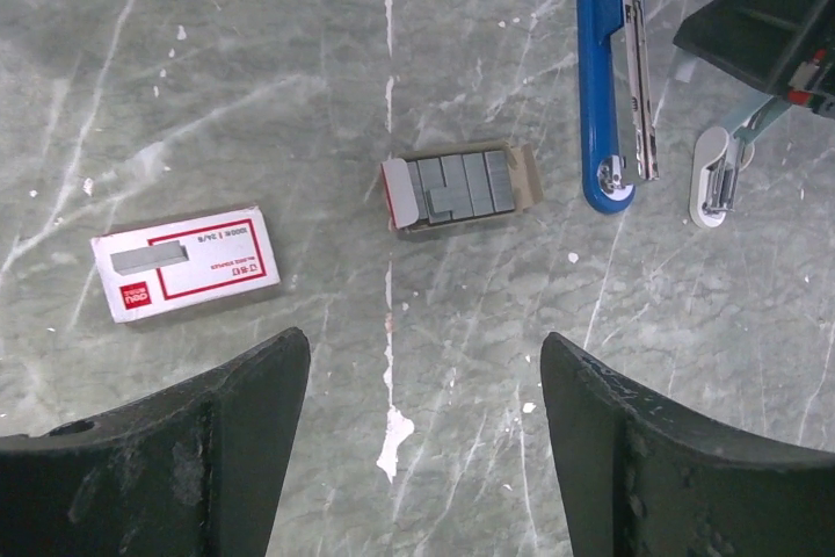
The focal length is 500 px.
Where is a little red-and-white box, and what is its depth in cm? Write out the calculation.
Position in the image: (172, 266)
Edges: (175, 222), (195, 303)
Apparent size = √((195 - 175)² + (303 - 222)²) = 83 px
Actual size ≈ 3.6 cm
Distance from the camera = focal length × actual size / apparent size = 500 × 3.6 / 83 = 21.7 cm
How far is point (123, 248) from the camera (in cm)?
20.7
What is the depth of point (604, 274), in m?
0.319
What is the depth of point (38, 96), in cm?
21.1
